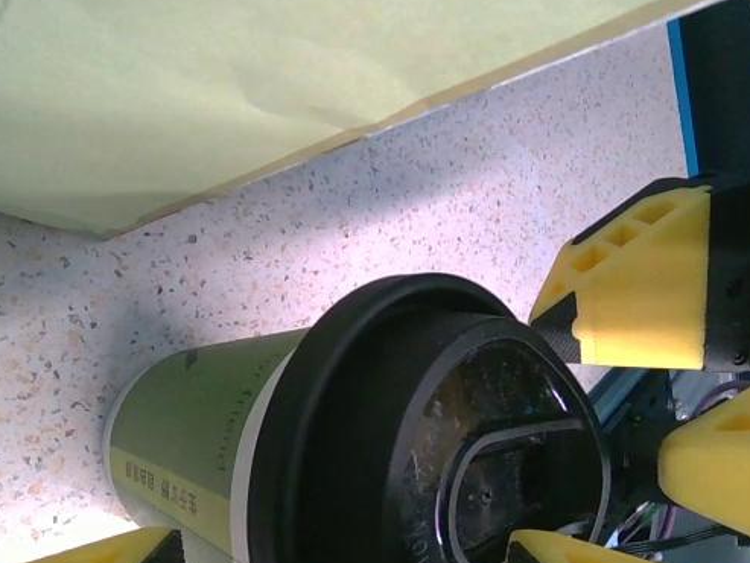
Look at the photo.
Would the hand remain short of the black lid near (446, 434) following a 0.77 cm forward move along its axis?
yes

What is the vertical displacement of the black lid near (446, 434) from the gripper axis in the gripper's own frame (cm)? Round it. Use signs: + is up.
1

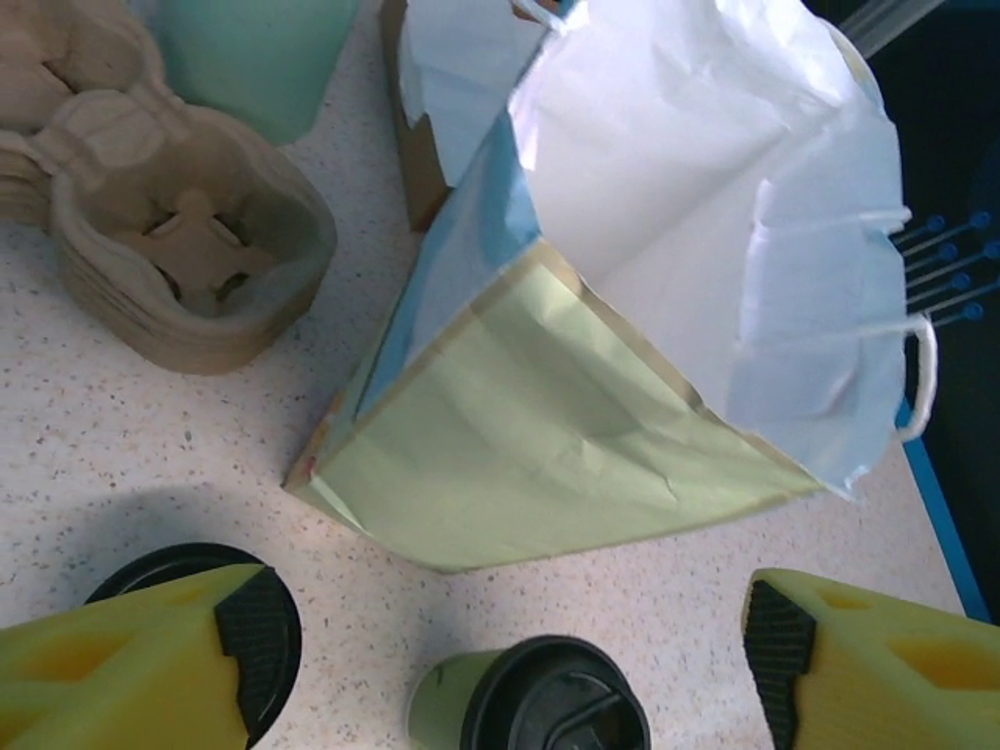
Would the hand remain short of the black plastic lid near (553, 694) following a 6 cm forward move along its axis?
yes

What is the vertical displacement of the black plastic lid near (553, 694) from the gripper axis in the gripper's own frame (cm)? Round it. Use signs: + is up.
-16

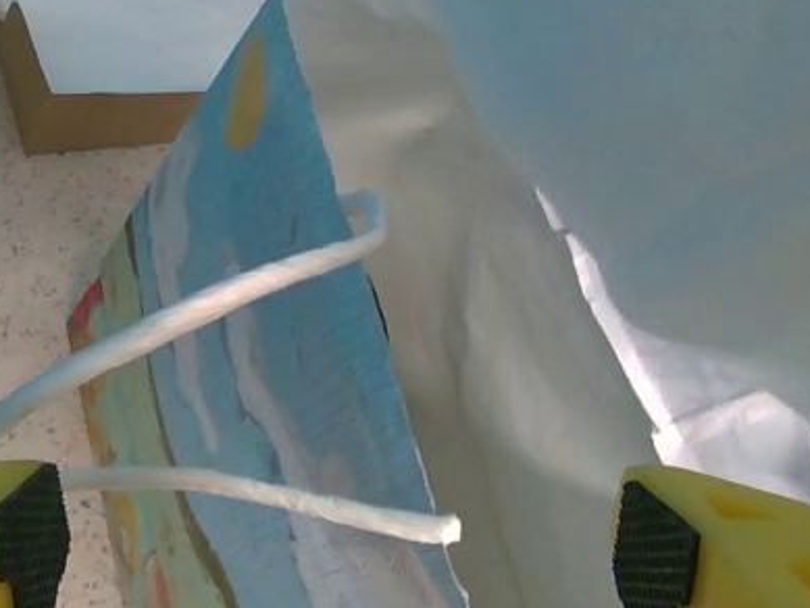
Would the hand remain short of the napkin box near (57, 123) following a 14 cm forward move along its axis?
yes

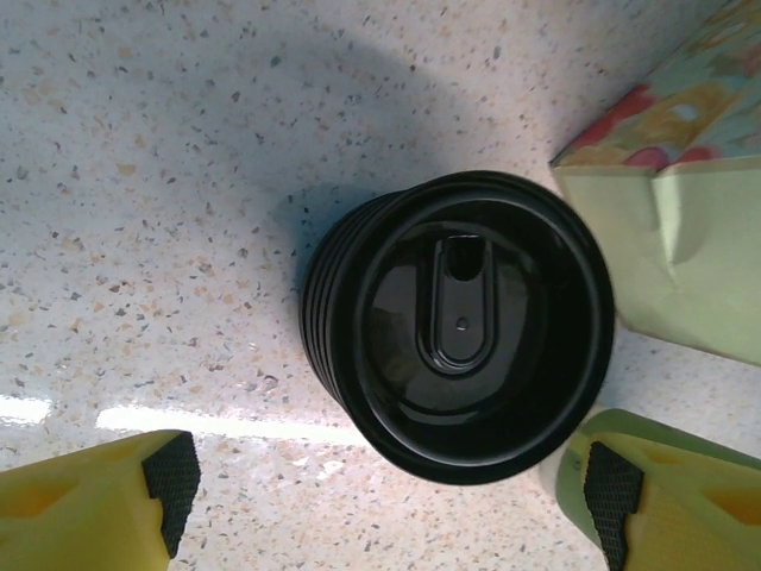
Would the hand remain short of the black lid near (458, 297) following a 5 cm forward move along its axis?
yes

